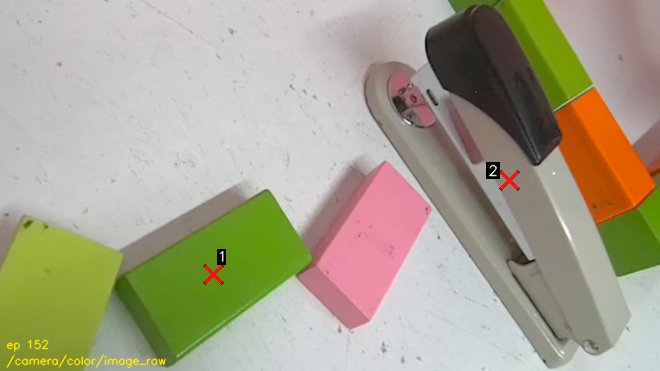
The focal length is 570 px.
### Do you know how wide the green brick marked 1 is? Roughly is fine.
3 centimetres

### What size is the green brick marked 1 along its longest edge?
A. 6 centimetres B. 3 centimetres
A. 6 centimetres

